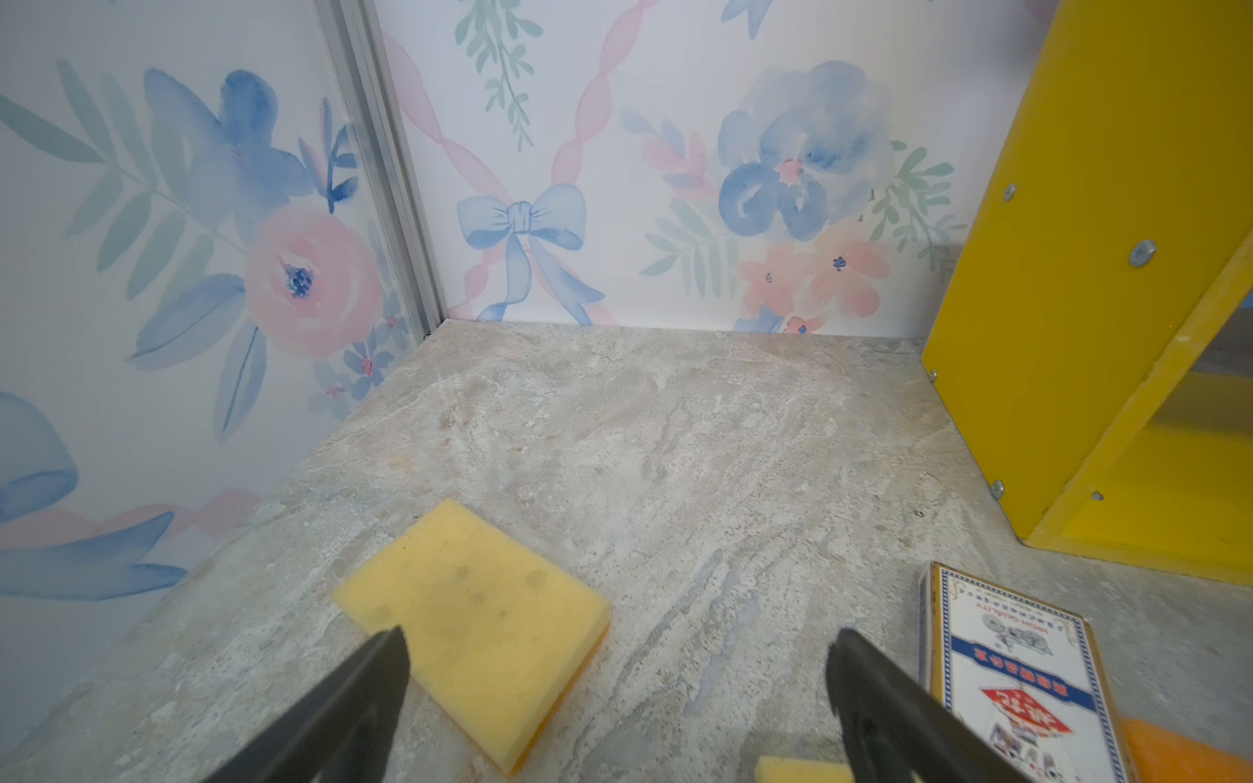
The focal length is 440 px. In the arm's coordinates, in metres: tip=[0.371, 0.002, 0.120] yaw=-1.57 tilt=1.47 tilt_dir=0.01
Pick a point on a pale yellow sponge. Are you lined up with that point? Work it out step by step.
Pale yellow sponge: at (474, 611)
Where the gripper would land if it went straight down: below the picture
Offset right in the picture: about -0.066 m
Offset up in the picture: about 0.069 m
Picture right, in the arm's axes = (cos(yaw), sin(yaw)) = (cos(-1.57), sin(-1.57)) = (0.001, -1.000)
Picture up, in the arm's axes = (-sin(yaw), cos(yaw)) = (1.000, 0.001)
Move = offset right * picture right + offset up * picture up = -0.066 * (0.001, -1.000) + 0.069 * (1.000, 0.001) = (0.069, 0.066) m
Target = tip + move = (0.371, 0.002) + (0.069, 0.066) = (0.440, 0.068) m
Distance to move = sqrt(0.069^2 + 0.066^2) = 0.095 m
Lined up (within 0.02 m)? 0.095 >= 0.02, so no
